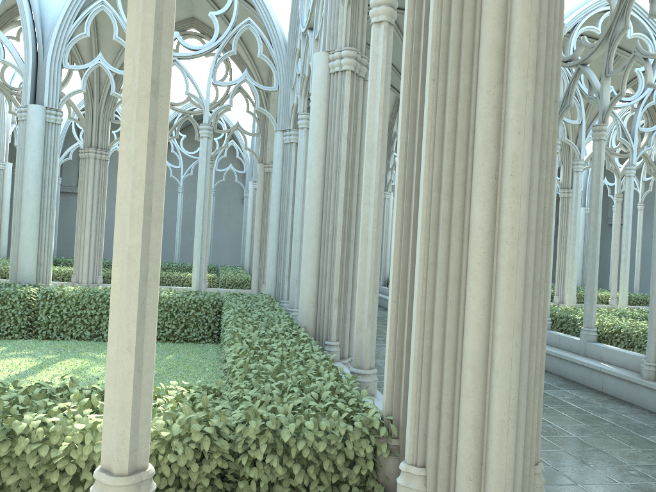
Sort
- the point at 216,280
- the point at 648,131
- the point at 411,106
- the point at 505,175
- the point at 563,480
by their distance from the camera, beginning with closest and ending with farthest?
1. the point at 505,175
2. the point at 411,106
3. the point at 563,480
4. the point at 648,131
5. the point at 216,280

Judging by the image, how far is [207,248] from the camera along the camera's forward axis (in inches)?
604

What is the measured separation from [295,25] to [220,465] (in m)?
9.30

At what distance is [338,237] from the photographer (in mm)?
6291

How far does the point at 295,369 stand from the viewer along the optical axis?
424 centimetres

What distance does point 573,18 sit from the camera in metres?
12.1

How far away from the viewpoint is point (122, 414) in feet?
7.99

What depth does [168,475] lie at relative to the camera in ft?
9.32

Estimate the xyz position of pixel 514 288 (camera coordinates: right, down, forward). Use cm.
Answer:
(83, 19, 253)

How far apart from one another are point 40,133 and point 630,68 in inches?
385

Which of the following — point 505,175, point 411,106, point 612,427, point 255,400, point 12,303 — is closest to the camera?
point 505,175

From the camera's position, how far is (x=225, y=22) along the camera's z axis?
14.0m

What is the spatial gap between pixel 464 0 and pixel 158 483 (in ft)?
9.18

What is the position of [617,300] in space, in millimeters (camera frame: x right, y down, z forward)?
(9255, 1749, 18138)

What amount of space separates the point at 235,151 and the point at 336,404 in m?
25.4

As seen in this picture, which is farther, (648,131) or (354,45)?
(648,131)

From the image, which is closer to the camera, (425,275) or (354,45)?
(425,275)

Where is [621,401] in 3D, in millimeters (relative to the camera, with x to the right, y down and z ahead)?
(3954, 2096, 7664)

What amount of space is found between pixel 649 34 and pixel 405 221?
12.4 meters

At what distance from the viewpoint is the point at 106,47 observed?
46.6 feet

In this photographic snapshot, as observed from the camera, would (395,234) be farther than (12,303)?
No

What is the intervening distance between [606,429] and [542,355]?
425cm

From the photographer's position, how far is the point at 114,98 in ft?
48.9
